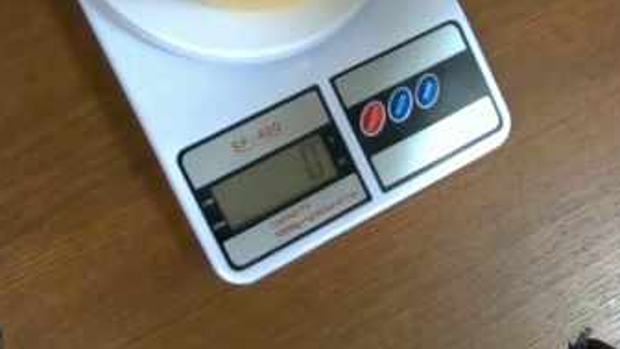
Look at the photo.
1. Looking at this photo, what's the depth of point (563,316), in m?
0.29 m
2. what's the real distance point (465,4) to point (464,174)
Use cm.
9 cm
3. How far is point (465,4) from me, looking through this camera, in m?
0.30 m
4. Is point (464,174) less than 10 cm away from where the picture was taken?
nope
